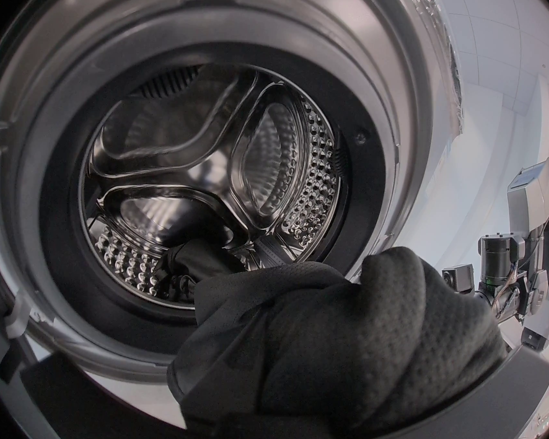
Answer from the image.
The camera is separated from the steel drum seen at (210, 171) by 0.33 m.
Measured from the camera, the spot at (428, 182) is 0.19 m away.
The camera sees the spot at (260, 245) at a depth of 0.44 m.
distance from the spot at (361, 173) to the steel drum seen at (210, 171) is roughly 0.29 m
